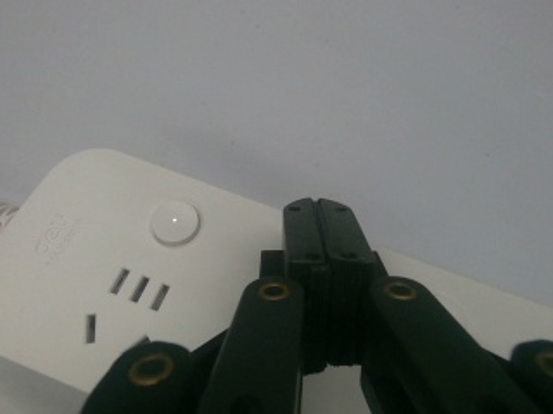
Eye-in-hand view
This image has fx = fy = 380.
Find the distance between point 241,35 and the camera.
7.7 inches
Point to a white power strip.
82,276
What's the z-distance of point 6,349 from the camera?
3.8 inches
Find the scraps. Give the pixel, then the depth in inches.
can't see any scraps
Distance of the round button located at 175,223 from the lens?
4.5 inches
